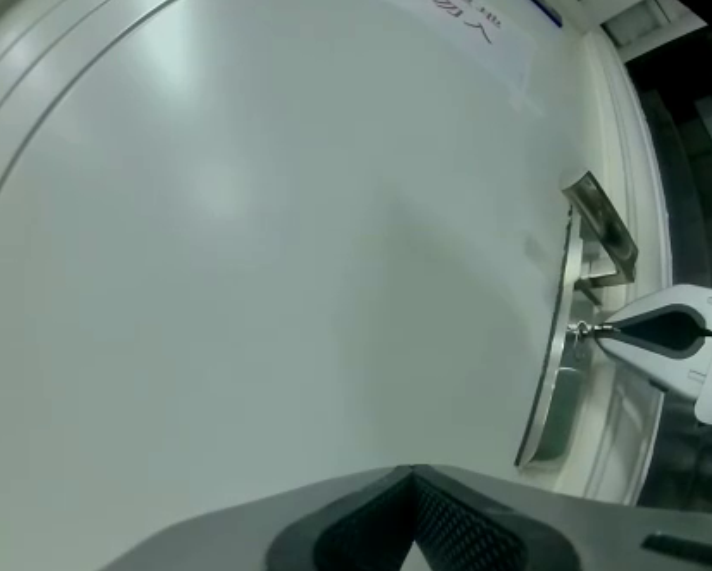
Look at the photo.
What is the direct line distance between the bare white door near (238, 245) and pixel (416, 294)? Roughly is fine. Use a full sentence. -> The real-world distance between the bare white door near (238, 245) and pixel (416, 294) is approximately 10 centimeters.
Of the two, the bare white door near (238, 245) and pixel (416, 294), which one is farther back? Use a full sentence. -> Of the bare white door near (238, 245) and pixel (416, 294), the more remote from the camera is pixel (416, 294).
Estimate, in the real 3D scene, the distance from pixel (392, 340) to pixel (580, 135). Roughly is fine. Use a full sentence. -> In the real scene, pixel (392, 340) and pixel (580, 135) are separated by 42 centimeters, point to point.
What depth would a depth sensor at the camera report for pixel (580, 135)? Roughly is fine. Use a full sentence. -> Along the camera's viewing axis, pixel (580, 135) is 28 centimeters out.
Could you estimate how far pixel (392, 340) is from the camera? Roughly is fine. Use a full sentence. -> In camera coordinates, pixel (392, 340) has a depth of 15 centimeters.
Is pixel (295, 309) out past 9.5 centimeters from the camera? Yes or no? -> Yes.
